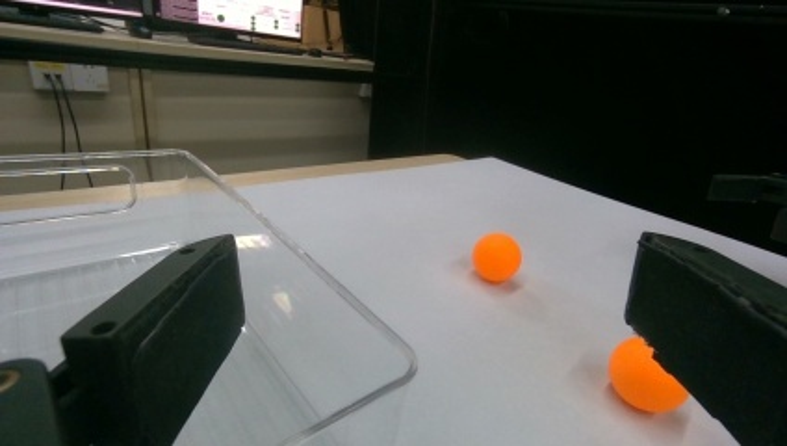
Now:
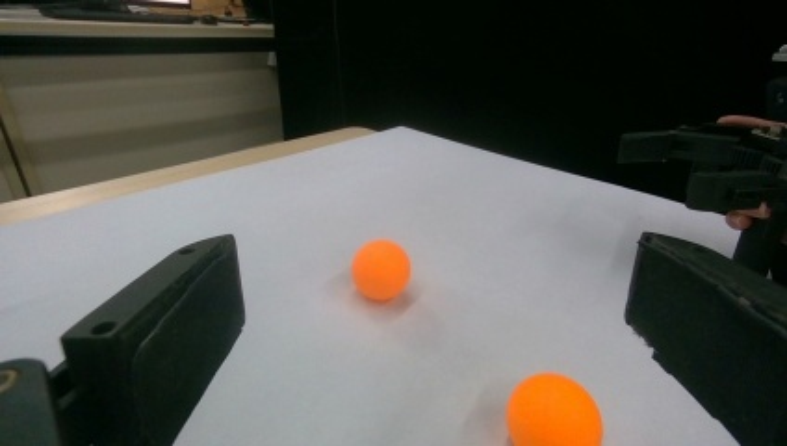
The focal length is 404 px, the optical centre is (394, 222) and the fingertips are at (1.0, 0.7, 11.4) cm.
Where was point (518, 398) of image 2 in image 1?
[617, 356]
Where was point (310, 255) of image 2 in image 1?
[430, 243]
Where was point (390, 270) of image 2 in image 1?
[506, 258]
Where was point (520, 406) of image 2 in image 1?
[619, 360]
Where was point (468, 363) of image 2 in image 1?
[569, 334]
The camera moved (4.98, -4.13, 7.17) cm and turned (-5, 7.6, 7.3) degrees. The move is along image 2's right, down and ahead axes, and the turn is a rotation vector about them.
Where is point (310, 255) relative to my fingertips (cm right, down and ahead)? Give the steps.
Match in image 1: (430, 243)
Lens distortion: small
Without the rotation = (430, 243) rotated by (5, -7.6, -7.3) degrees = (377, 206)
Shift in x = 377 - 310 = 67 px
Pixels from centre = 377 - 394 = -17 px
Depth = (focal length × move right - pixels from centre × move ahead) / shift = (404 × 4.98 - (-17) × 7.17) / 67 = (2011.92 - (-121.89)) / 67 = 2133.81 / 67 = 31.8 cm
Right of the camera = (x - centre x) × depth / focal length = (310 - 394) × 31.8 / 404 = -6.6 cm
Down from the camera = (y - centre y) × depth / focal length = (255 - 222) × 31.8 / 404 = 2.6 cm
Offset = (right, down, depth) - fingertips = (-6.6, 2.6, 31.8) - (1.0, 0.7, 11.4) = (-7.6, 1.9, 20.4) cm
Between the fingers? no
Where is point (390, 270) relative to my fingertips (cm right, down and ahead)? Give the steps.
Match in image 1: (506, 258)
Lens distortion: small
Without the rotation = (506, 258) rotated by (5, -7.6, -7.3) degrees = (451, 211)
Shift in x = 451 - 390 = 61 px
Pixels from centre = 451 - 394 = 57 px
Depth = (focal length × move right - pixels from centre × move ahead) / shift = (404 × 4.98 - 57 × 7.17) / 61 = (2011.92 - 408.69) / 61 = 1603.23 / 61 = 26.3 cm
Right of the camera = (x - centre x) × depth / focal length = (390 - 394) × 26.3 / 404 = -0.3 cm
Down from the camera = (y - centre y) × depth / focal length = (270 - 222) × 26.3 / 404 = 3.1 cm
Offset = (right, down, depth) - fingertips = (-0.3, 3.1, 26.3) - (1.0, 0.7, 11.4) = (-1.3, 2.4, 14.9) cm
Between the fingers? no
